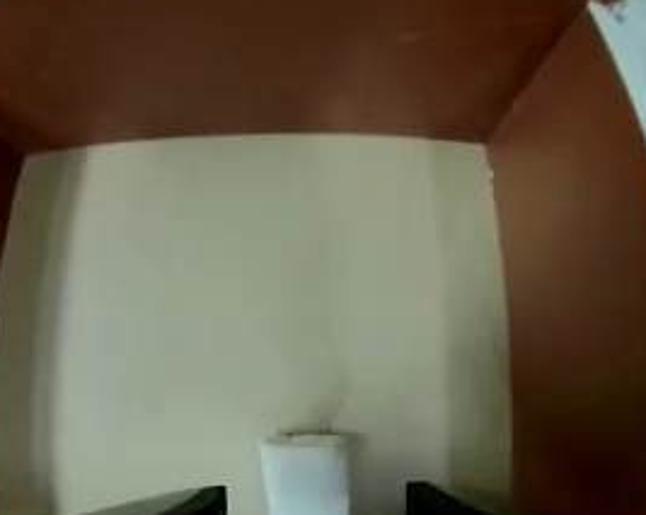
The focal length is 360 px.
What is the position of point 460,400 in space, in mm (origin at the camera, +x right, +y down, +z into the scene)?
(61, 62, 147)

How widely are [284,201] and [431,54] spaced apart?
0.090 meters

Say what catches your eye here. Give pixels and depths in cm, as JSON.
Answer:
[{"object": "open wooden desk drawer", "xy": [151, 303], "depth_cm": 16.0}]

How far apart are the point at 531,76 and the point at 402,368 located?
0.138m

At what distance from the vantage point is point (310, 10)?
0.120 meters

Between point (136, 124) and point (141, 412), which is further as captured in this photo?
point (136, 124)

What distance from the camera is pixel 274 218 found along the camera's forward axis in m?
0.172

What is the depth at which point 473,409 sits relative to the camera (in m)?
0.146

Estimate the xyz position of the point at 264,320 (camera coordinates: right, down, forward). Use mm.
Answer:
(-26, 27, 158)

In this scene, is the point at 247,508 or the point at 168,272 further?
the point at 168,272

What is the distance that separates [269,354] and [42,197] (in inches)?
6.17

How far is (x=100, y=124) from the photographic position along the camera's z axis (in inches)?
6.70

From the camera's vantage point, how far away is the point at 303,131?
185 mm

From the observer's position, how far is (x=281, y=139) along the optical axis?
18.5cm

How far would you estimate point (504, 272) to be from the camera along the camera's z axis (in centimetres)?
16.4

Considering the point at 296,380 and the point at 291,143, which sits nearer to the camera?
the point at 296,380

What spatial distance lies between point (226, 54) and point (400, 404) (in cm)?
16.2

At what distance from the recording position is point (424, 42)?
0.131 meters
